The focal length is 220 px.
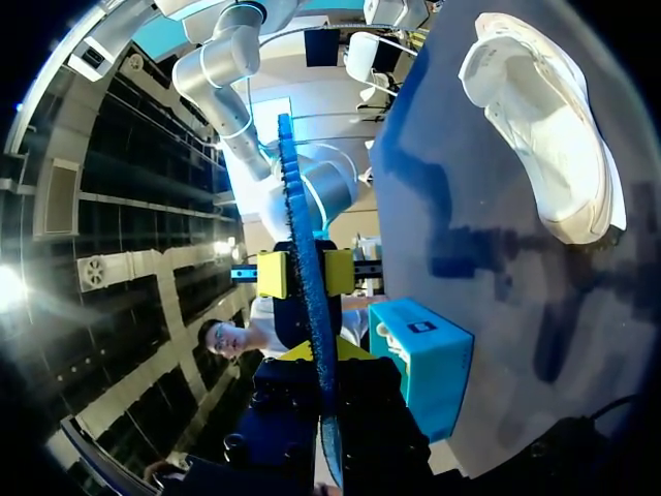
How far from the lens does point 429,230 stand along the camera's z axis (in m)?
0.505

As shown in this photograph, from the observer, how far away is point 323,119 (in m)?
1.968

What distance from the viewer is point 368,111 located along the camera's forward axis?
1613 mm

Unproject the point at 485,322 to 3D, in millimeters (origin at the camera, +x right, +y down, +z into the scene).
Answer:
(275, 122, 296)

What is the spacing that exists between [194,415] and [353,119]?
572.9 centimetres

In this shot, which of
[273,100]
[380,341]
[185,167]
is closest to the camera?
[380,341]

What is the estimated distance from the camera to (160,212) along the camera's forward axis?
3145 mm

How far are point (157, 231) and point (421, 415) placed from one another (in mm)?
4364

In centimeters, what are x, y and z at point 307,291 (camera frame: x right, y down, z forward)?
(-0.7, 1.3, 7.1)

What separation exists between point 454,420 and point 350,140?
230.9cm

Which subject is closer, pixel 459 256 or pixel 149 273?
pixel 459 256

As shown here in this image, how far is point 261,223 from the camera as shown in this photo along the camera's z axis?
2.292 metres

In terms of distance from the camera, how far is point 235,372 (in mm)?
4778

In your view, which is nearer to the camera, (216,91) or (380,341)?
(216,91)

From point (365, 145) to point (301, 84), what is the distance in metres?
1.098

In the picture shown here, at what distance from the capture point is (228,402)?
13.463 feet

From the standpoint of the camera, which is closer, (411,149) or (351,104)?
(411,149)

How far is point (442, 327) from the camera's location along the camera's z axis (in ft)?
1.328

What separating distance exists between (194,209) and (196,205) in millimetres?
128

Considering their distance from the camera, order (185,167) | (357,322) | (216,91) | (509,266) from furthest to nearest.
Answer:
(185,167) → (357,322) → (216,91) → (509,266)

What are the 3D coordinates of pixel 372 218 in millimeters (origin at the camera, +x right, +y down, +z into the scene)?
(473, -373, 2317)

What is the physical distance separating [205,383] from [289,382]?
5.266 metres

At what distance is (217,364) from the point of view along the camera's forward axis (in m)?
4.201
